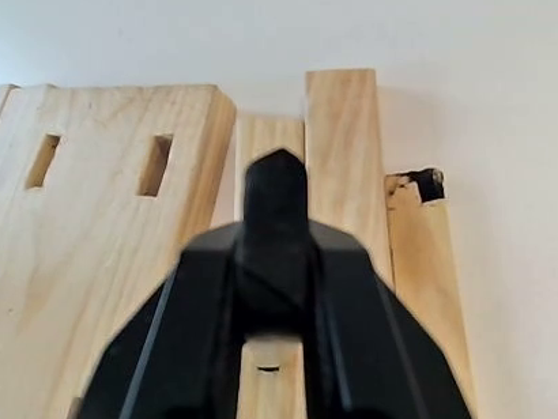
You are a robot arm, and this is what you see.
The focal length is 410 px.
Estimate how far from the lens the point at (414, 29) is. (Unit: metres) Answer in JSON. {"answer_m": 0.228}
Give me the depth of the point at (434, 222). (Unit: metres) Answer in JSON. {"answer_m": 0.174}
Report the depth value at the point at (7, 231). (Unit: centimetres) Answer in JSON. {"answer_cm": 22.4}
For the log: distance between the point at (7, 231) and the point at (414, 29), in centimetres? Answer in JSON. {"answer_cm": 24.9}
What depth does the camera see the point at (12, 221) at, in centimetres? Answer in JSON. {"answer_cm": 22.7}
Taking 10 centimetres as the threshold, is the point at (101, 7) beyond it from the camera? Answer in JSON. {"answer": true}
